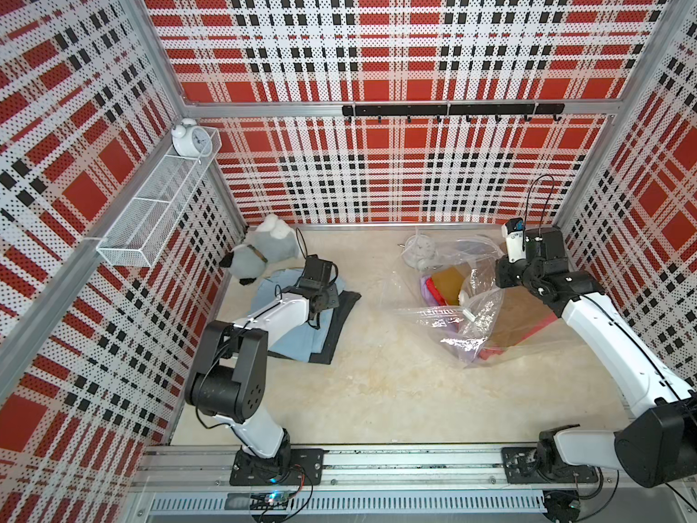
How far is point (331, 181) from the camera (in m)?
1.142
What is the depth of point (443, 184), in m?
1.171
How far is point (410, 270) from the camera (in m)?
1.111
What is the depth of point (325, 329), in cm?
90.1
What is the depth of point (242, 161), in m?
1.067
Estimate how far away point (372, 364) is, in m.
0.907
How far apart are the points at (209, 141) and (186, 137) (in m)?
0.066
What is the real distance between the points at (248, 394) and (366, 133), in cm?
78.8
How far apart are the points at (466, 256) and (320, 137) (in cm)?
56.0
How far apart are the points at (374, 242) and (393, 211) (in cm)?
19.5
